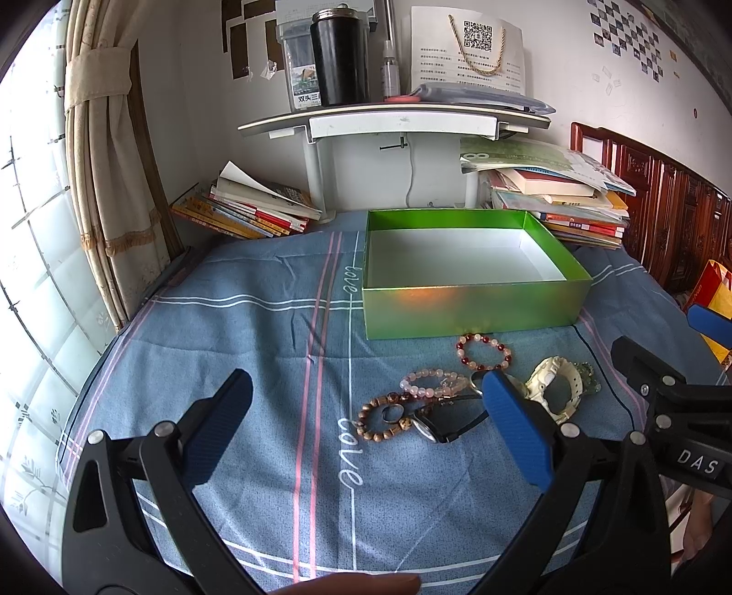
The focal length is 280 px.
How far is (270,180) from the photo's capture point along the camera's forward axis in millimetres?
612

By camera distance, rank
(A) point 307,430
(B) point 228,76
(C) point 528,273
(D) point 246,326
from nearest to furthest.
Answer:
(A) point 307,430, (D) point 246,326, (C) point 528,273, (B) point 228,76

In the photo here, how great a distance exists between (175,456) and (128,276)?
0.478 metres

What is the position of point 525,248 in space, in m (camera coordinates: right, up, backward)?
(0.278, 0.074, -0.427)

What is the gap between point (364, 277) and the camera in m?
0.287

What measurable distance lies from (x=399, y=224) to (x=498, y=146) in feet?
0.791

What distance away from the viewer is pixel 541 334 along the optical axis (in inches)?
11.49

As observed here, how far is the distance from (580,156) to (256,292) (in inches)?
26.52

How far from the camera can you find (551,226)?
1.448 ft

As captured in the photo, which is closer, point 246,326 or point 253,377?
point 253,377

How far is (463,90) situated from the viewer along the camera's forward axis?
0.317m

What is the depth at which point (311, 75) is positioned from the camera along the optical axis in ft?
1.176

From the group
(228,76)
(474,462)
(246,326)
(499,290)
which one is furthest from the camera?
(228,76)

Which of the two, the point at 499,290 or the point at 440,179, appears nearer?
the point at 499,290

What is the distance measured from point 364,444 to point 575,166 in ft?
1.693

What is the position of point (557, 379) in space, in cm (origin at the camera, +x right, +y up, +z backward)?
(20.5, -9.5, -23.9)

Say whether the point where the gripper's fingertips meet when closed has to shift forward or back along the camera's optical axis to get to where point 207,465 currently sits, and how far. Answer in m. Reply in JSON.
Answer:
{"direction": "back", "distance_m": 0.066}

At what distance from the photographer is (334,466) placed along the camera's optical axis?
0.201m

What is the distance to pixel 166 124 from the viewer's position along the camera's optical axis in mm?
420

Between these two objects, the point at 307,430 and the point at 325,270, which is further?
the point at 325,270

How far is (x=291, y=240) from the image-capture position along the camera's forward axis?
505mm

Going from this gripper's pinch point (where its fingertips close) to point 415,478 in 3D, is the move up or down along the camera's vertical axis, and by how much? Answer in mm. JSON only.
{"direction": "down", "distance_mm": 116}

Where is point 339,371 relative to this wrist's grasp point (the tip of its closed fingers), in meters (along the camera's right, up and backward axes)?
(-0.027, -0.049, -0.152)

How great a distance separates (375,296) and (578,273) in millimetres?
261

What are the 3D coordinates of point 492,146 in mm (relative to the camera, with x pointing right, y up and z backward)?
(228, 259, -418)

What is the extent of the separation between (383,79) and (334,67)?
0.137 metres

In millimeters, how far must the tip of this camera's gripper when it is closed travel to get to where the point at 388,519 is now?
142
